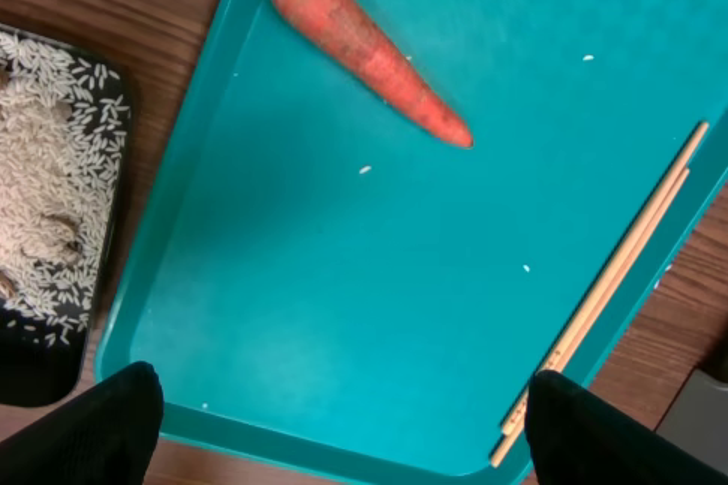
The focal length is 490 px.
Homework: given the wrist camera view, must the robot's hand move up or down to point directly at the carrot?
up
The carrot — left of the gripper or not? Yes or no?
Yes
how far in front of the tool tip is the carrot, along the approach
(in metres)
0.167
